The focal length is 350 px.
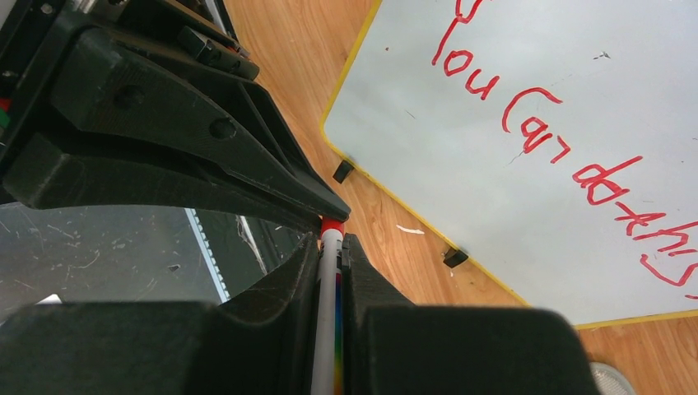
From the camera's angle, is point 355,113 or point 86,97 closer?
point 86,97

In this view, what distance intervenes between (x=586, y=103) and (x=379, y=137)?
170 millimetres

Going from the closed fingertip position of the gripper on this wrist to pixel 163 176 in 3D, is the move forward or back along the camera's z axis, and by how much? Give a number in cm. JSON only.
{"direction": "back", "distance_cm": 3.2}

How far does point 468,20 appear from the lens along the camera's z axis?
22.7cm

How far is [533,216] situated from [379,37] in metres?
0.197

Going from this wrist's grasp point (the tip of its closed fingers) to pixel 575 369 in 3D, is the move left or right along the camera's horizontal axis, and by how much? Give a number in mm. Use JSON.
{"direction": "right", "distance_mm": 27}

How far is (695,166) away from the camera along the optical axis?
21.2 cm

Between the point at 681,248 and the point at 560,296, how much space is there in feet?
0.396

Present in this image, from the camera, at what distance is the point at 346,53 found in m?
0.418

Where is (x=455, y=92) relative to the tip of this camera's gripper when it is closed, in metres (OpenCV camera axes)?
(0.089, -0.097, 0.117)

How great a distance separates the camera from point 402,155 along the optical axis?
341 mm

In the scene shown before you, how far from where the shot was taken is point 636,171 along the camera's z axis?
0.231 metres

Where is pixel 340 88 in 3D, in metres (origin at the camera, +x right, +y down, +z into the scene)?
(-0.005, -0.099, 0.328)

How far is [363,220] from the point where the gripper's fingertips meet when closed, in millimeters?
275

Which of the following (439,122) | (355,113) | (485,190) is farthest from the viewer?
(355,113)

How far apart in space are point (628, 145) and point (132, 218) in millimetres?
497

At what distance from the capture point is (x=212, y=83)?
13.5 cm

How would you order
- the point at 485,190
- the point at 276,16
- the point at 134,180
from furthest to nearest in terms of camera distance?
the point at 276,16 > the point at 485,190 > the point at 134,180

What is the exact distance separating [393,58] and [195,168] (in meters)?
0.200

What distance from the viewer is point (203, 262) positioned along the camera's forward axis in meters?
0.433

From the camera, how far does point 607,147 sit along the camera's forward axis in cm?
23.1

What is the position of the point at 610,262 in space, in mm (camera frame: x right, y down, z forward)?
(219, 56, 290)

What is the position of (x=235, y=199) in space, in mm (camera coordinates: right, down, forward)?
(-43, 2, 139)

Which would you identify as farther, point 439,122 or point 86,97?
point 439,122

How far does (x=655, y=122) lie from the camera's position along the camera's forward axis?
207 millimetres
